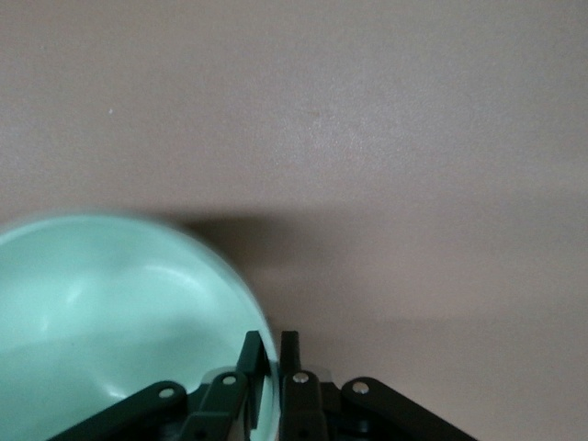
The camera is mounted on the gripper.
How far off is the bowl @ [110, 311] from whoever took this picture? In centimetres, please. 17.5cm, roughly.
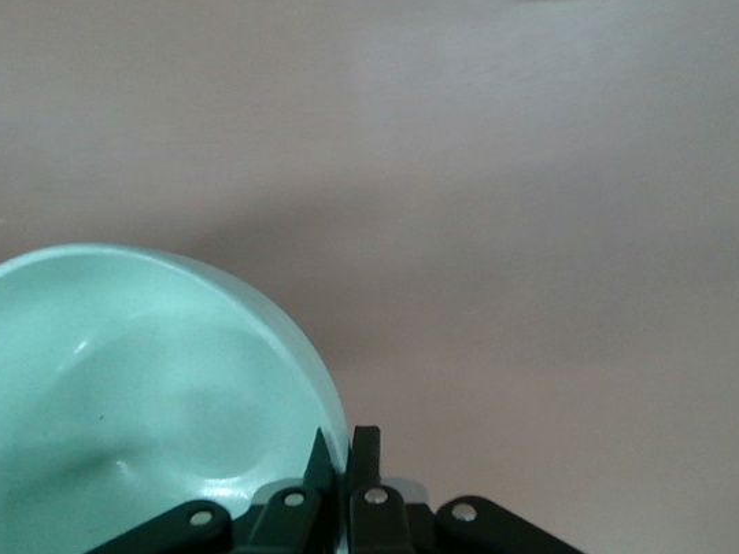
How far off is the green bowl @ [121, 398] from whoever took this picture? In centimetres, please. 19.9cm, roughly.
